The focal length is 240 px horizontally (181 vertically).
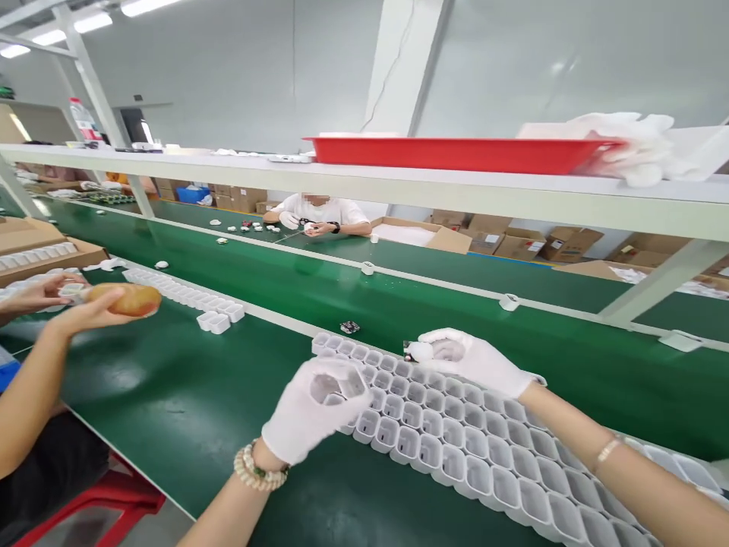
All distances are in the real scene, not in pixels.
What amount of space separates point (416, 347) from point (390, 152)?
0.345m

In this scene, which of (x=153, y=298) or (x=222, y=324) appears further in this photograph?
(x=222, y=324)

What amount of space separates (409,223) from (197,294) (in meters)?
1.419

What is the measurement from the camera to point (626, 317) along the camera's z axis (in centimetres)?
79.8

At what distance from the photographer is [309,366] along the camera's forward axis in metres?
0.259

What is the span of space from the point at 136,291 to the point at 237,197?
492.6cm

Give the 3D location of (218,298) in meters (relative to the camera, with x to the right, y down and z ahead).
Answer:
(-0.381, 0.089, 0.570)

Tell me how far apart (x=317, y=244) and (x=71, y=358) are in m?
0.955

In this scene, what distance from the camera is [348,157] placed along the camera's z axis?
1.080ft

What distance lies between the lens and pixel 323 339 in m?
0.502

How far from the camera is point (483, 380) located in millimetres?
328

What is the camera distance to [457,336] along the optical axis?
35.9 cm

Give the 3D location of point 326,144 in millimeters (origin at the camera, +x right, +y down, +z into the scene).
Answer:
(-53, -230, 325)

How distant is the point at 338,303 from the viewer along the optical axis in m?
0.792

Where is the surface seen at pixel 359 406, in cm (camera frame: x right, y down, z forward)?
(-0.6, 18.0, 24.9)

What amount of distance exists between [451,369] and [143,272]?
2.819 ft

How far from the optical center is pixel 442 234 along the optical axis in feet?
4.763

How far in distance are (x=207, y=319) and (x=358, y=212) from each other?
105.1 cm

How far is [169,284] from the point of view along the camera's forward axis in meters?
0.596
